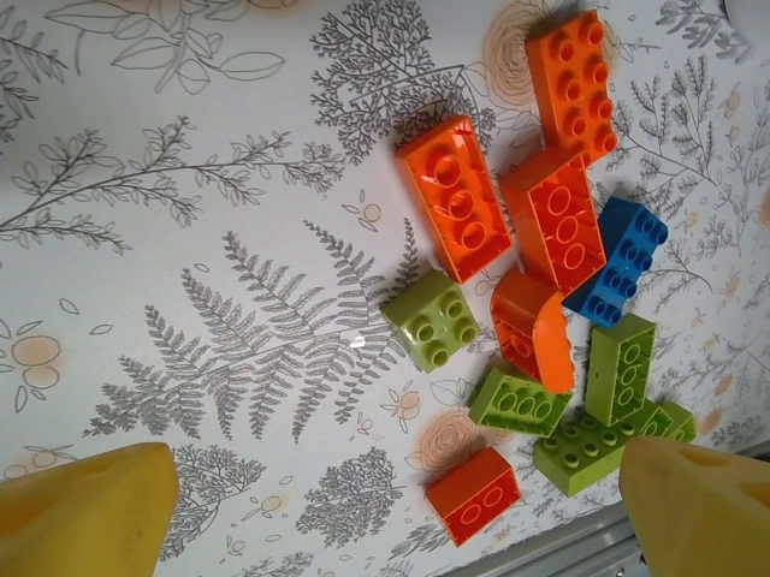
Operator: what depth is the lime green studded plastic brick at <434, 321> at
(Unit: cm)
Robot: Around 19.9 cm.
Operator: How much do I need to move up or down, in my own frame, to center the gripper on the orange brick at <445, 165> in cm?
Robot: Up: 3.5 cm.
Operator: How far must I push the gripper forward so the fingertips line up with the blue lego at <632, 231> in cm?
Robot: Around 15.8 cm.
Operator: What direction, left or right, puts the gripper in line with the orange brick at <445, 165>?
Robot: Right.
Operator: Do we move right or left to line up with the lime green studded plastic brick at <434, 321>?
Robot: Right.
Operator: Please report the left/right offset of the blue lego at <632, 231> from the gripper. (Unit: cm)
Robot: Right: 12.2 cm.
